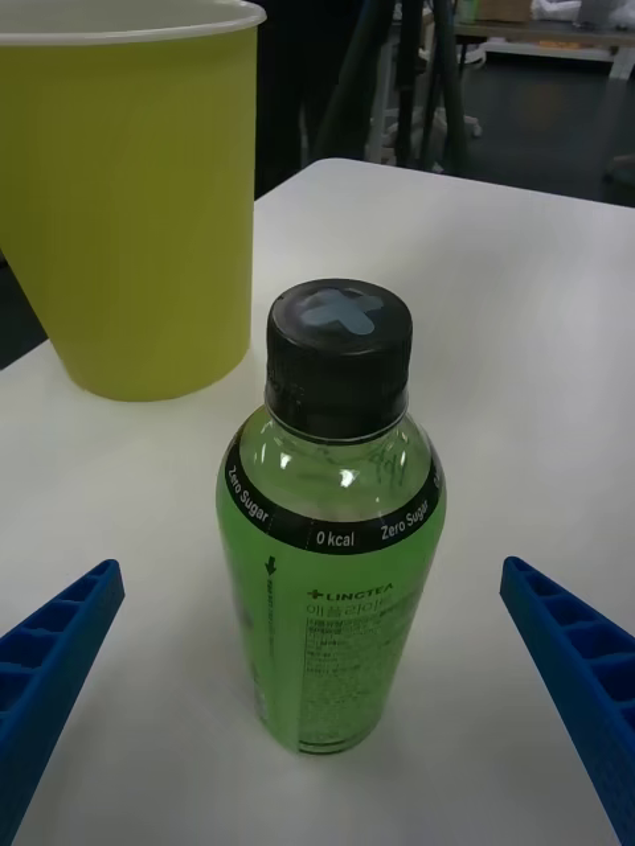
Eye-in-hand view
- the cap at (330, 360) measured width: 3 centimeters.
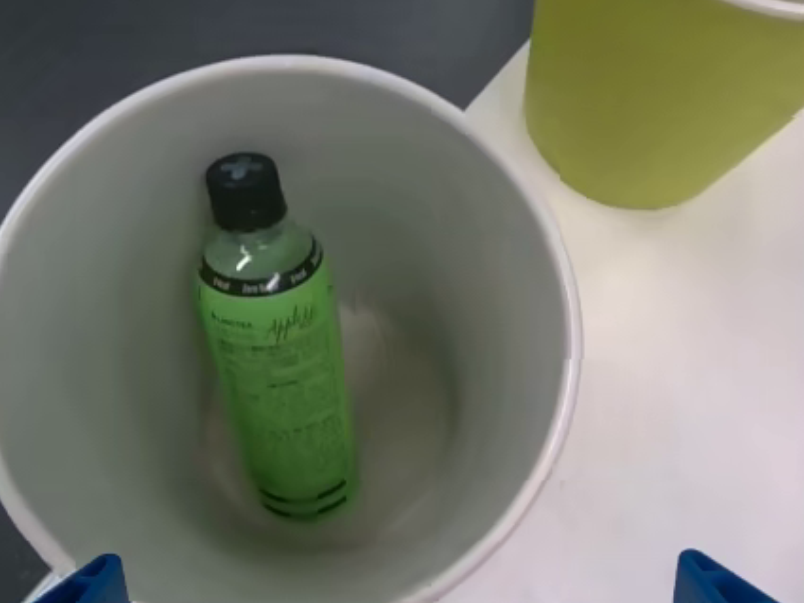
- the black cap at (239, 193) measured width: 3 centimeters.
